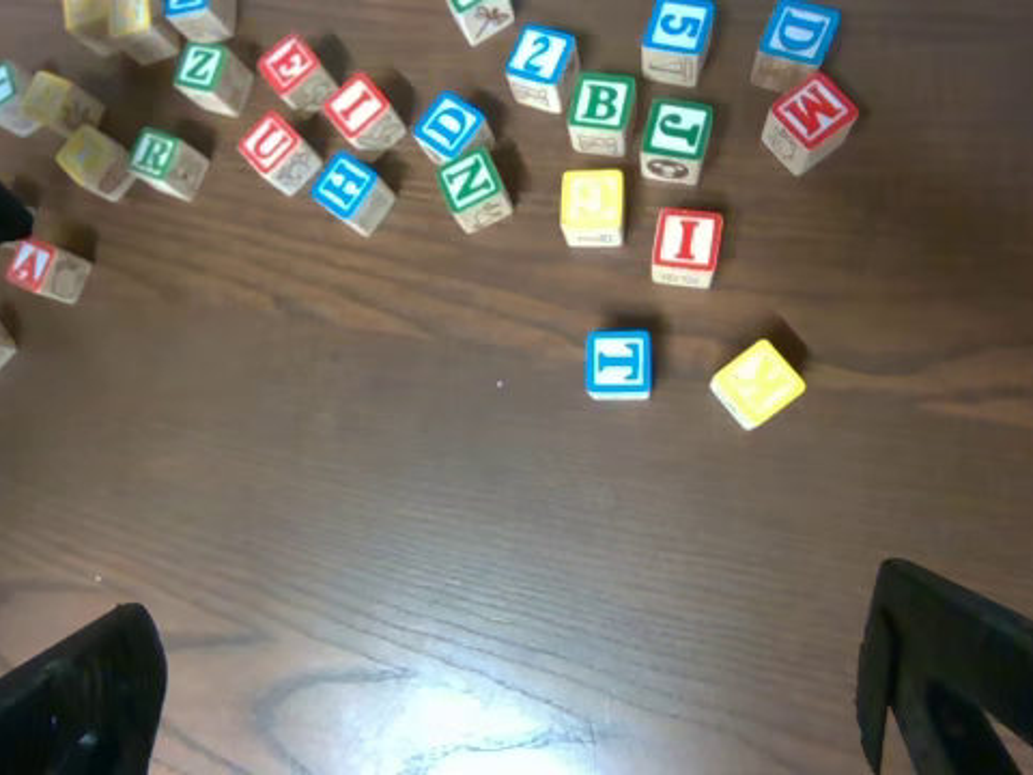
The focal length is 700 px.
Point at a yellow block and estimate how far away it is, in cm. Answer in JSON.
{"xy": [595, 186], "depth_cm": 34.9}
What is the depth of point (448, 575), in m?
0.371
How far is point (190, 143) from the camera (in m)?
0.447
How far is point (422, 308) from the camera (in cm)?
39.4
